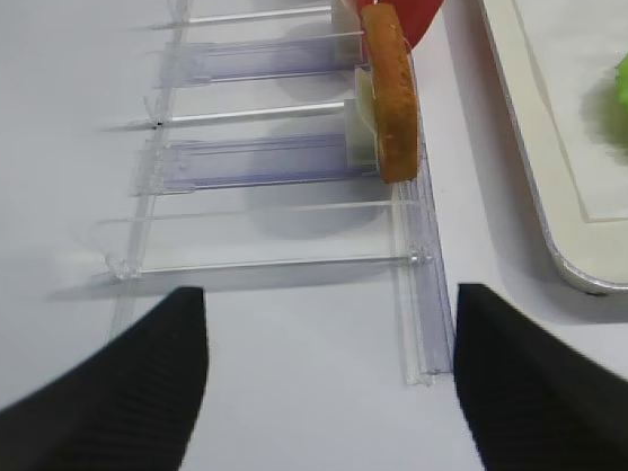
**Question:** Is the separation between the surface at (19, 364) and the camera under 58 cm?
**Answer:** Yes.

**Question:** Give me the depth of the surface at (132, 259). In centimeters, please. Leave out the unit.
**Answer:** 35

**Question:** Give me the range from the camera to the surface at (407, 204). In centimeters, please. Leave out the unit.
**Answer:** 35

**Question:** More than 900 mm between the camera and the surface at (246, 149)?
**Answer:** No.

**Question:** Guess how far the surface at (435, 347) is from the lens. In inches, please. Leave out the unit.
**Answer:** 12

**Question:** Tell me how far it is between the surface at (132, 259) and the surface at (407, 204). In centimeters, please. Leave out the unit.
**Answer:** 18

